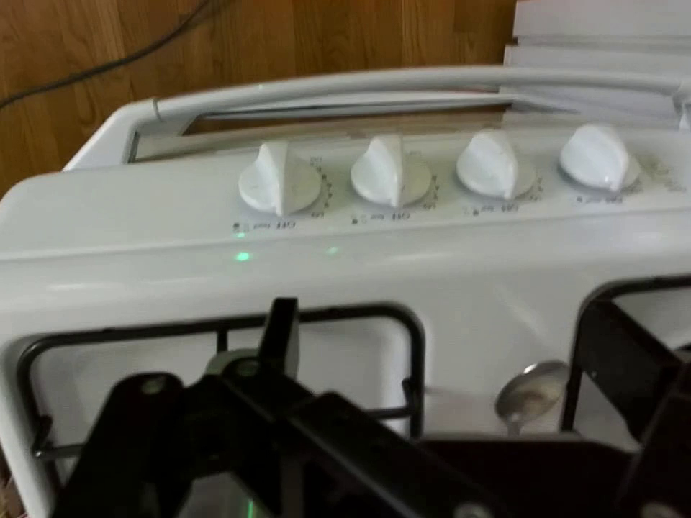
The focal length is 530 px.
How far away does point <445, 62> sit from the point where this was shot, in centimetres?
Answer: 121.4 centimetres
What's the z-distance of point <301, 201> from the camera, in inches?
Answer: 12.3 inches
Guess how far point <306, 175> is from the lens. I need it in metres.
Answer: 0.323 metres
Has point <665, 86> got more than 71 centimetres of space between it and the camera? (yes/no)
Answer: no
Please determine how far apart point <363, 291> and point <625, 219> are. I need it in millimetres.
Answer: 172 millimetres
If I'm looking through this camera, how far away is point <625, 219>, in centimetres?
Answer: 33.1 centimetres
